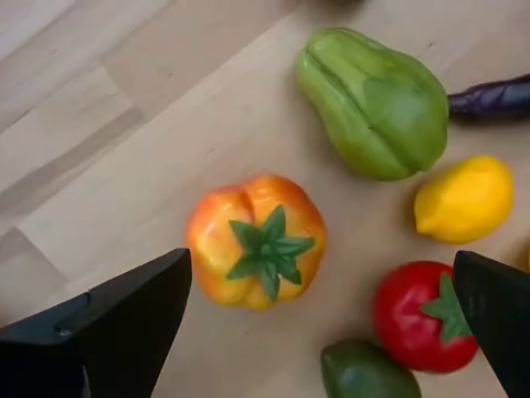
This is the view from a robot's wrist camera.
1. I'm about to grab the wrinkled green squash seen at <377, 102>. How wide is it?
65 mm
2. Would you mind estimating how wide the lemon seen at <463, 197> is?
47 mm
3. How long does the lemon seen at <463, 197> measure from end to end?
67 mm
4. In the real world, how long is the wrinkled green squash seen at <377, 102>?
96 mm
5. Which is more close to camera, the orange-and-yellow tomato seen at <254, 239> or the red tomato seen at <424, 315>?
The orange-and-yellow tomato
